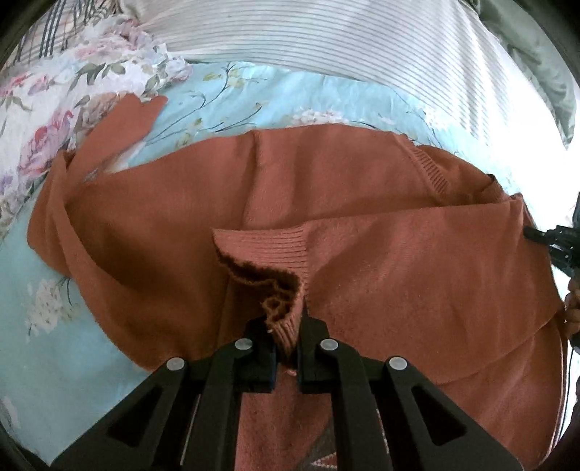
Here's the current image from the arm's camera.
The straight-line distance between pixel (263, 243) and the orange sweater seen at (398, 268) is 8.4cm.
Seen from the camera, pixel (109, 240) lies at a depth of 12.5cm.
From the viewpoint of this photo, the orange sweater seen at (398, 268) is 12.7cm away.
